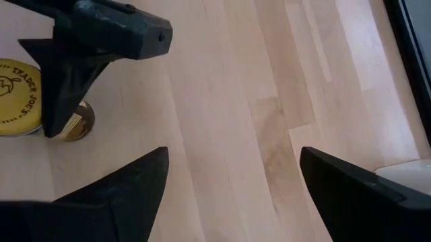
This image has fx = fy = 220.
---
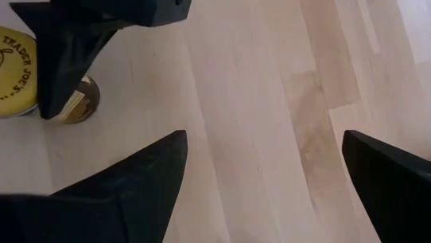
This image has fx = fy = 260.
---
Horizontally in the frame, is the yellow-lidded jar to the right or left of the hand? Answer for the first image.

left

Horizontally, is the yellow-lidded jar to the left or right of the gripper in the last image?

left

